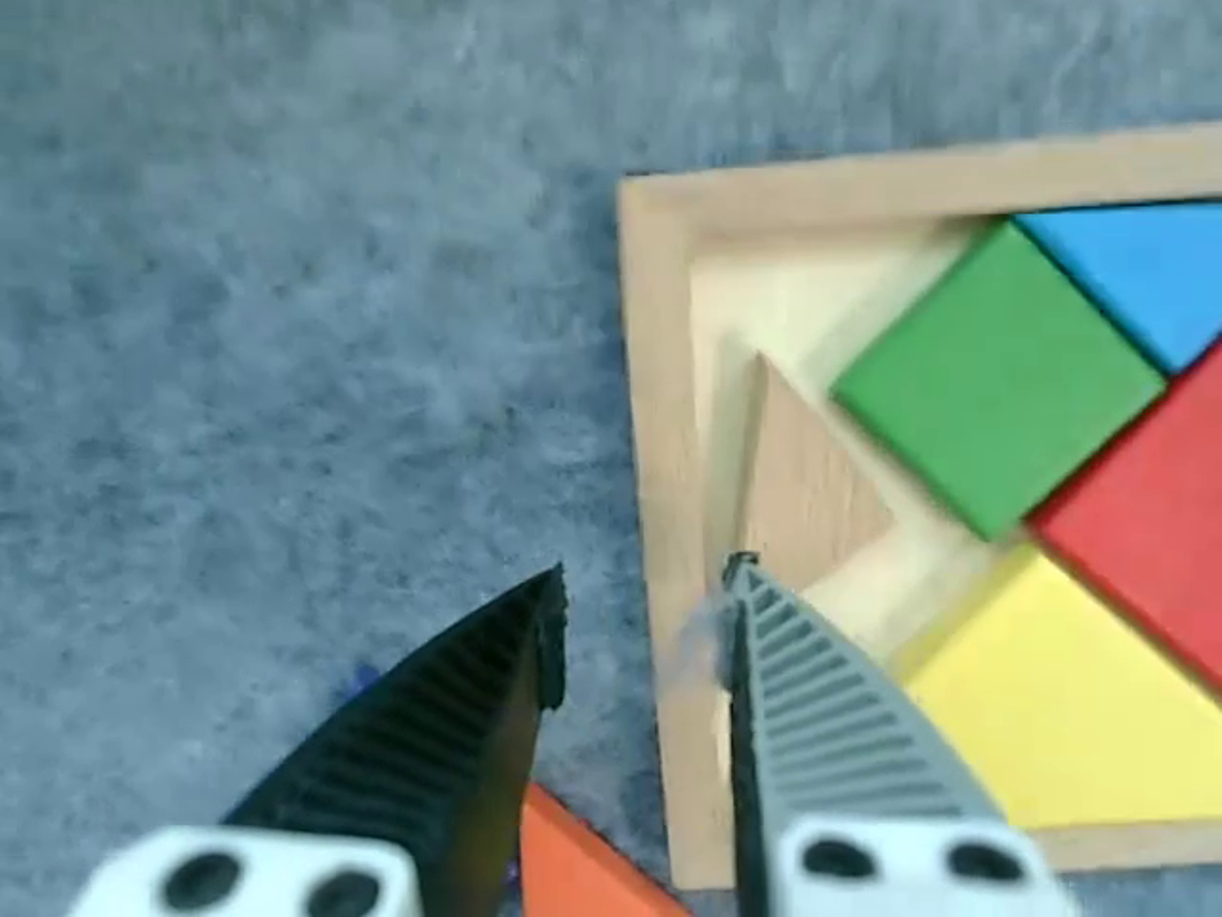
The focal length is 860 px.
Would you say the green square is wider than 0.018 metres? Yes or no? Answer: Yes
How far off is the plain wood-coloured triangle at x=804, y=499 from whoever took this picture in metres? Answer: 0.143
